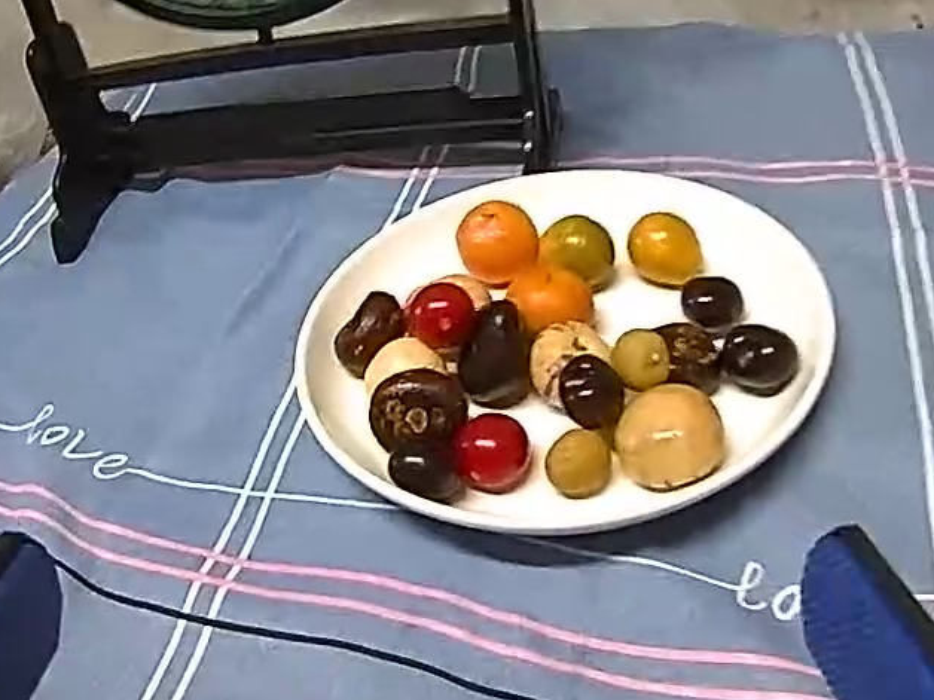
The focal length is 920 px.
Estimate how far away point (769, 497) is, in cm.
35.9
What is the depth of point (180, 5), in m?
0.577
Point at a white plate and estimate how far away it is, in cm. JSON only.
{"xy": [747, 245], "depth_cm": 45.8}
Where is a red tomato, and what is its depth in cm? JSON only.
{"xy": [491, 448], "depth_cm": 37.6}
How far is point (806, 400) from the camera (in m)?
0.355
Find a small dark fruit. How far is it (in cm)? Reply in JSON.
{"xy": [756, 360], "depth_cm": 38.5}
